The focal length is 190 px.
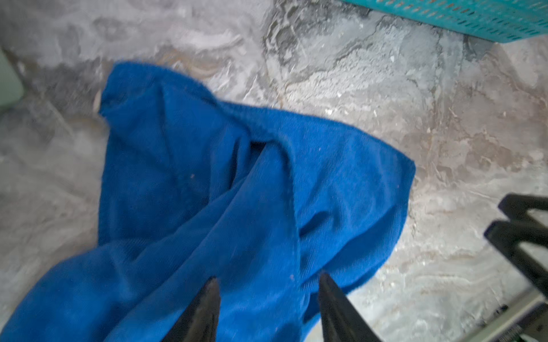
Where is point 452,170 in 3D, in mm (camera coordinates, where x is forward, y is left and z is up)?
(231, -222, 7)

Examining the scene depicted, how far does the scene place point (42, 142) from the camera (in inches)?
4.85

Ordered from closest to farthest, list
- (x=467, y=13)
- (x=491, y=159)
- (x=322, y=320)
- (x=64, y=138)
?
(x=322, y=320) < (x=64, y=138) < (x=467, y=13) < (x=491, y=159)

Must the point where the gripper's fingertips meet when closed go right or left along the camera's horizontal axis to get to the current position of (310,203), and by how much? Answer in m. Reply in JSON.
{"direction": "right", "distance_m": 0.039}

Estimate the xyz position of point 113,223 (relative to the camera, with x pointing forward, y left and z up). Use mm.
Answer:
(132, 107, -30)

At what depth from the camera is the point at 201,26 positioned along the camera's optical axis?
0.147 metres

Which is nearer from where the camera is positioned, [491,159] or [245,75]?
[245,75]

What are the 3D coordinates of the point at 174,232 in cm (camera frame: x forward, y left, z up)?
(13.8, 6.7, -3.7)

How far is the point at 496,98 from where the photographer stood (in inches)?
9.86

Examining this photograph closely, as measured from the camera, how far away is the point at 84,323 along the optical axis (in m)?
0.120

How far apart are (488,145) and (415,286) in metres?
0.198

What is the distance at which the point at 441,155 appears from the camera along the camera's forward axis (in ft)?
0.738

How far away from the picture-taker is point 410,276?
217mm

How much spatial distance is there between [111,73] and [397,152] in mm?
256

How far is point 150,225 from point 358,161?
0.606 feet

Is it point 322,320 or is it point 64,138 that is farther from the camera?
point 64,138

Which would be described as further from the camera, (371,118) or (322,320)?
(371,118)

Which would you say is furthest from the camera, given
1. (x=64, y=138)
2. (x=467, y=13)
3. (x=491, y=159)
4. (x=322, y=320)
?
(x=491, y=159)

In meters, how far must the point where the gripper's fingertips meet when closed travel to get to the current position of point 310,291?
0.083

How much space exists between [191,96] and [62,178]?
0.098 meters

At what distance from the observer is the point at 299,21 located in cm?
17.0

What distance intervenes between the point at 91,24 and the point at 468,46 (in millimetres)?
379

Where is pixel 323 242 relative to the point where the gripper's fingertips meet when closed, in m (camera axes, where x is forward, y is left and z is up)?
(0.071, -0.048, -0.003)

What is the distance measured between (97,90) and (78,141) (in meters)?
0.035

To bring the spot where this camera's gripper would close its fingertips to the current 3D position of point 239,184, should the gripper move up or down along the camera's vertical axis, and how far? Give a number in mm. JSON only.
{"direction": "up", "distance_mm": 45}

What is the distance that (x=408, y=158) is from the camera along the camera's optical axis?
0.207 meters

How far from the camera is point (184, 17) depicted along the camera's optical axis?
0.144 m
